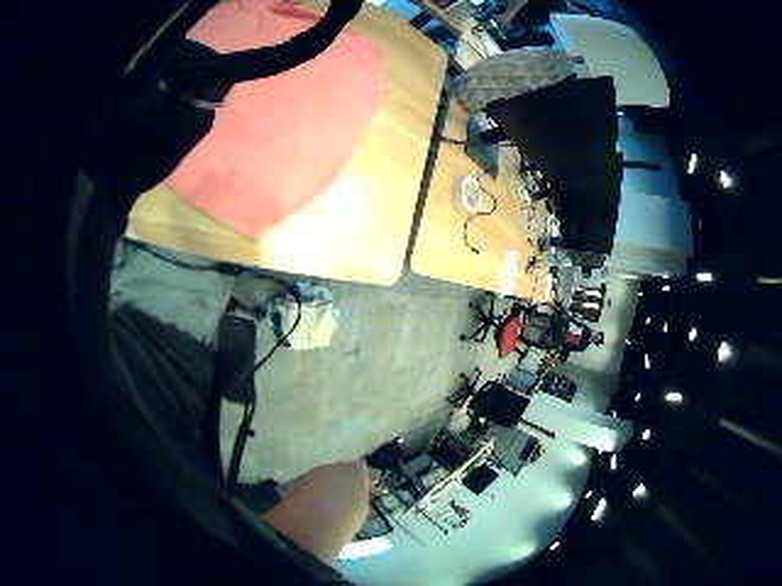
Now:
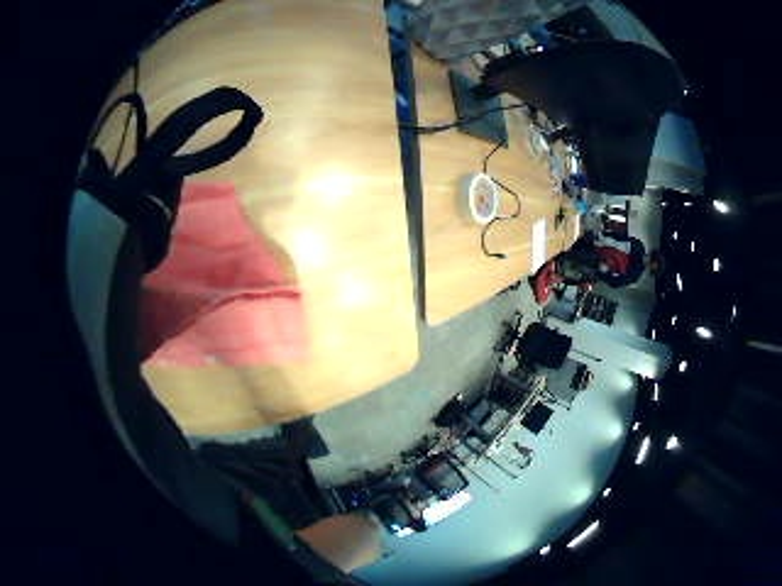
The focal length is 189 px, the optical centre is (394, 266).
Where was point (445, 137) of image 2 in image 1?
[456, 151]
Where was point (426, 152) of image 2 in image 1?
[442, 153]
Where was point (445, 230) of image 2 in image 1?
[441, 201]
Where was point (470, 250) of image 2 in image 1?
[454, 229]
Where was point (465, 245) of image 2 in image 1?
[451, 222]
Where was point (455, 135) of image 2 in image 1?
[463, 152]
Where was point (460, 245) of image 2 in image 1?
[448, 219]
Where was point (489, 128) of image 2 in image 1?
[486, 159]
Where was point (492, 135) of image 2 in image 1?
[486, 164]
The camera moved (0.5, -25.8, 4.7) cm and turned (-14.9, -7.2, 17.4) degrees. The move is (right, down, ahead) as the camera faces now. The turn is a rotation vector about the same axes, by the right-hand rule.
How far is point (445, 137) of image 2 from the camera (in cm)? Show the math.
Match in image 1: (456, 151)
Lens distortion: too large to triangulate
Depth ≈ 32.9 cm
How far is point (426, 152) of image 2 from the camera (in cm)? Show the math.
Match in image 1: (442, 153)
Lens distortion: too large to triangulate
Depth ≈ 31.4 cm
